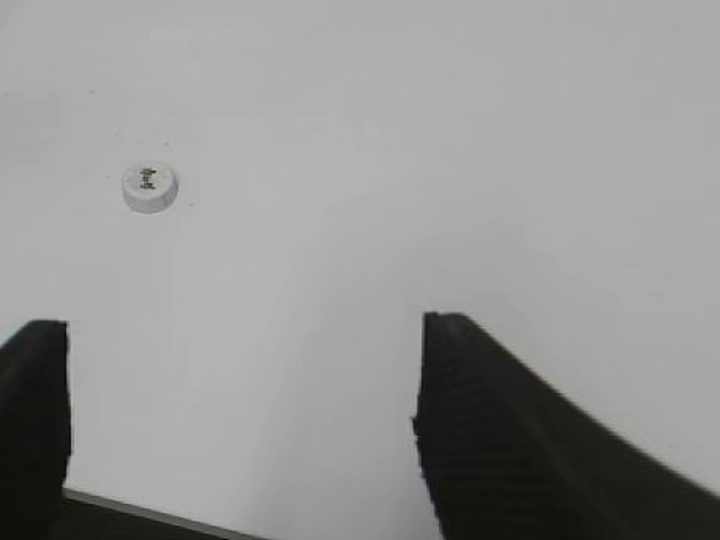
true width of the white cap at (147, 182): 3 centimetres
